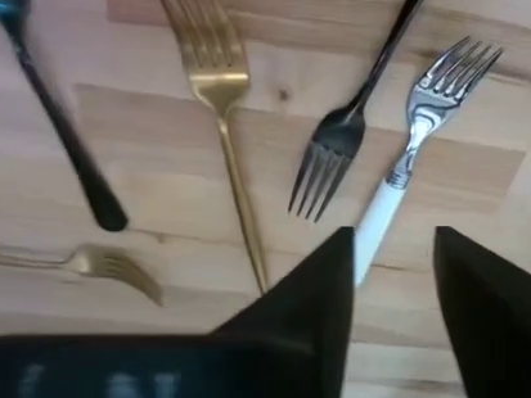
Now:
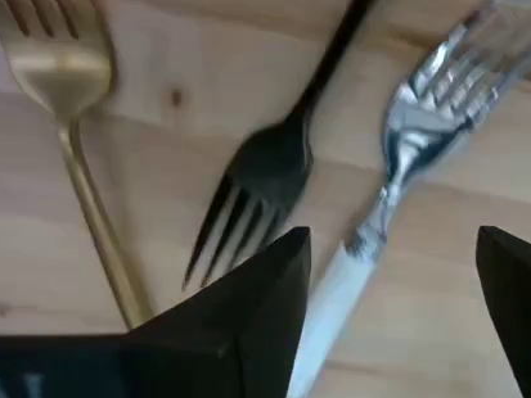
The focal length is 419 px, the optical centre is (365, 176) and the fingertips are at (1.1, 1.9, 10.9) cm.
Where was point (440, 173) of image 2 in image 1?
[443, 131]
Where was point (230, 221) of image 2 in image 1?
[314, 170]
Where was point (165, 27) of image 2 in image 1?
[277, 56]
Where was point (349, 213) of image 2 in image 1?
[387, 159]
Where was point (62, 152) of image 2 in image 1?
[218, 132]
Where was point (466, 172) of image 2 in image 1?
[460, 130]
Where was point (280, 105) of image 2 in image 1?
[345, 97]
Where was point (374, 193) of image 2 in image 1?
[403, 146]
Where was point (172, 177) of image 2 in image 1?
[278, 144]
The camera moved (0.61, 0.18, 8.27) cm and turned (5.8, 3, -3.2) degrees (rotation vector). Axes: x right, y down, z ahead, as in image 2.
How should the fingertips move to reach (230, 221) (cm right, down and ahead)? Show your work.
Match in image 1: (314, 170)
Lens distortion: small
With the camera's turn undone = (314, 170) rotated by (-5.8, -3, 3.2) degrees = (291, 209)
Parallax in x = 291 - 230 = 61 px
Pixels from centre = 291 - 365 = -74 px
Depth = (focal length × move right - pixels from centre × move ahead) / parallax = (419 × 0.61 - (-74) × 8.27) / 61 = (255.59 - (-611.98)) / 61 = 867.57 / 61 = 14.2 cm
Right of the camera = (x - centre x) × depth / focal length = (230 - 365) × 14.2 / 419 = -4.6 cm
Down from the camera = (y - centre y) × depth / focal length = (221 - 176) × 14.2 / 419 = 1.5 cm
From the fingertips = (right, down, depth) - fingertips = (-4.6, 1.5, 14.2) - (1.1, 1.9, 10.9) = (-5.7, -0.4, 3.3) cm
Between the fingers? no
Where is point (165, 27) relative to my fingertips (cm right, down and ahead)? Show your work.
Match in image 1: (277, 56)
Lens distortion: small
With the camera's turn undone = (277, 56) rotated by (-5.8, -3, 3.2) degrees = (262, 94)
Parallax in x = 262 - 165 = 97 px
Pixels from centre = 262 - 365 = -103 px
Depth = (focal length × move right - pixels from centre × move ahead) / parallax = (419 × 0.61 - (-103) × 8.27) / 97 = (255.59 - (-851.81)) / 97 = 1107.4 / 97 = 11.4 cm
Right of the camera = (x - centre x) × depth / focal length = (165 - 365) × 11.4 / 419 = -5.4 cm
Down from the camera = (y - centre y) × depth / focal length = (27 - 176) × 11.4 / 419 = -4.1 cm
From the fingertips = (right, down, depth) - fingertips = (-5.4, -4.1, 11.4) - (1.1, 1.9, 10.9) = (-6.5, -6.0, 0.5) cm
Between the fingers? no
